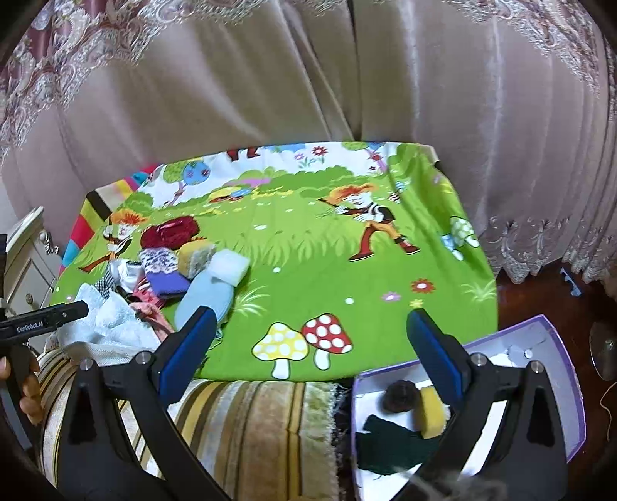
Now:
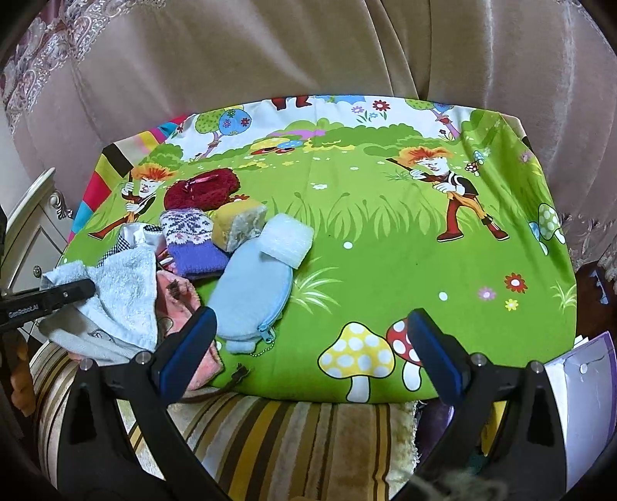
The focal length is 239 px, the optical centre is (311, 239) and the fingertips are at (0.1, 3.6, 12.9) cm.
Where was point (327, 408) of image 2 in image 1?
[256, 383]
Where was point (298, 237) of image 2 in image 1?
[237, 265]
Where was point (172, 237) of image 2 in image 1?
[149, 268]
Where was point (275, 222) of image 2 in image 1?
[220, 255]
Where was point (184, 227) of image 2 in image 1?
[158, 261]
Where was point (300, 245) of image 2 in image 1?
[239, 270]
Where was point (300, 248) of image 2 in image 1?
[239, 272]
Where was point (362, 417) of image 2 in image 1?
[280, 387]
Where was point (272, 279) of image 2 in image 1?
[219, 295]
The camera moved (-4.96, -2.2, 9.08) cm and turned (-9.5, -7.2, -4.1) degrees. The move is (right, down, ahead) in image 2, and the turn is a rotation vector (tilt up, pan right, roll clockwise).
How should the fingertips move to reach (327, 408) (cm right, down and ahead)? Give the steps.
In image 1: (256, 383)
Lens distortion: too large to triangulate
Depth ~ 15.0 cm
Right of the camera ~ 1.3 cm
Down from the camera ~ 13.1 cm
Offset = (right, down, depth) - fingertips = (1.3, 13.1, 15.0) - (0.1, 3.6, 12.9) = (1.2, 9.5, 2.1) cm
Would closing now pinch that exact spot? no
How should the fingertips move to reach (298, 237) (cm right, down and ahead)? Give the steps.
In image 1: (237, 265)
Lens distortion: too large to triangulate
Depth ~ 22.3 cm
Right of the camera = (x - centre x) * depth / focal length = (298 - 311) * 22.3 / 239 = -1.2 cm
Down from the camera = (y - centre y) * depth / focal length = (237 - 239) * 22.3 / 239 = -0.2 cm
Offset = (right, down, depth) - fingertips = (-1.2, -0.2, 22.3) - (0.1, 3.6, 12.9) = (-1.3, -3.8, 9.4) cm
Would closing now pinch that exact spot? no
